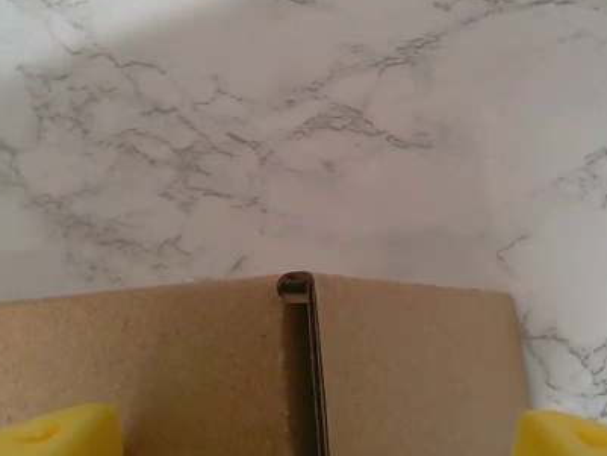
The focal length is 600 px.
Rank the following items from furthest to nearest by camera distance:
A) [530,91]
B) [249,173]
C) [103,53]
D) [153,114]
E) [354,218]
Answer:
[103,53] > [153,114] > [249,173] > [354,218] > [530,91]

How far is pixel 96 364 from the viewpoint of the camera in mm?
103

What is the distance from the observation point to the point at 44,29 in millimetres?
361

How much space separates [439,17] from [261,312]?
0.192 m

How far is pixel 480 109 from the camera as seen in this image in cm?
23.1

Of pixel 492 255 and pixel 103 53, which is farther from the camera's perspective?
pixel 103 53

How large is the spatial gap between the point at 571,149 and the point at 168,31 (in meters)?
0.209

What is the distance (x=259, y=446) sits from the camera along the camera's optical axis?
0.285 ft

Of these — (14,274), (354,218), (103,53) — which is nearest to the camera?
(354,218)

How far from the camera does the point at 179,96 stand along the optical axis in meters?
0.306

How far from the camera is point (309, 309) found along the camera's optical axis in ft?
0.294

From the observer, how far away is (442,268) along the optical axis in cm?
23.5

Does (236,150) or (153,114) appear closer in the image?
(236,150)

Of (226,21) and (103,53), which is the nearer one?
(226,21)

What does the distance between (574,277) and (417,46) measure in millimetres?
111

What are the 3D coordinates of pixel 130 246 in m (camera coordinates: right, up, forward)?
(-0.091, -0.009, 0.316)

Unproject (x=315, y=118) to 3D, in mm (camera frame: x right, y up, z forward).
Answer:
(6, 49, 266)

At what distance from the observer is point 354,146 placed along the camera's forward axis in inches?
10.08

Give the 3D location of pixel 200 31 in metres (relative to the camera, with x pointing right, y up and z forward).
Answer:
(-0.052, 0.101, 0.301)

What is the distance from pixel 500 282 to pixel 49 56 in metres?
0.291

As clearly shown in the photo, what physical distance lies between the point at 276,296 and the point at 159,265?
228 millimetres

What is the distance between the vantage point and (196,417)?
0.304ft

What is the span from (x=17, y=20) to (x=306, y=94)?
0.223 metres
